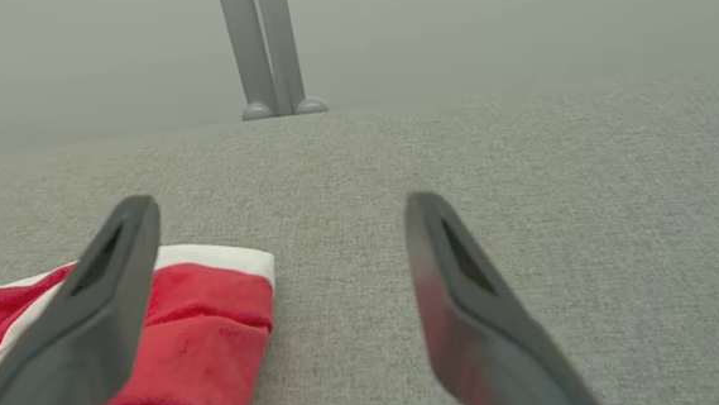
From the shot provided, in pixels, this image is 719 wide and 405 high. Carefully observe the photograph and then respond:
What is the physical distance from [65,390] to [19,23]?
0.773m

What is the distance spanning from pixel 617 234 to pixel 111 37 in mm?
622

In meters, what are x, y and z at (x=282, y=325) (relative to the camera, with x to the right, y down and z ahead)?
(-0.033, 0.052, 0.265)

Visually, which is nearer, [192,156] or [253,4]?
[192,156]

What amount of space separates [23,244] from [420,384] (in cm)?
23.9

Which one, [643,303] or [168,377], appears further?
[643,303]

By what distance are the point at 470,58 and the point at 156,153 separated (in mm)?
417

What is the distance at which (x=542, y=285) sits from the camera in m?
0.271

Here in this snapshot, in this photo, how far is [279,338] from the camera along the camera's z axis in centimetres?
25.9

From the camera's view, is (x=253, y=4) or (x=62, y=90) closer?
(x=253, y=4)

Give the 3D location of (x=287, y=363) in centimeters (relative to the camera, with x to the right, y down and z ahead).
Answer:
(-2.9, 6.4, 24.8)

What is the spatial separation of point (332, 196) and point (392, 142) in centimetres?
6.7

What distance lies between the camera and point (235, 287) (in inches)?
9.19

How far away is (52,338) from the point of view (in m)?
0.075

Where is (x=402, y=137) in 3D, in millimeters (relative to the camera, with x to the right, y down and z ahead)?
(26, -40, 390)

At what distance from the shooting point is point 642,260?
279 millimetres

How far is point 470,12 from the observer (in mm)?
685

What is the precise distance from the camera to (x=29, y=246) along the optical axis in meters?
0.335

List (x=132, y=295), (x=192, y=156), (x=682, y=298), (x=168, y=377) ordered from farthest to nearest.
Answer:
(x=192, y=156)
(x=682, y=298)
(x=168, y=377)
(x=132, y=295)

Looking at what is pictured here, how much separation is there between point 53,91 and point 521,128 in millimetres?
621

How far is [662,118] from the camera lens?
0.375 m

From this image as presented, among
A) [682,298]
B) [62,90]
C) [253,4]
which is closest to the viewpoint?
[682,298]

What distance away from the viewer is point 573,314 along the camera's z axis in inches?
10.16
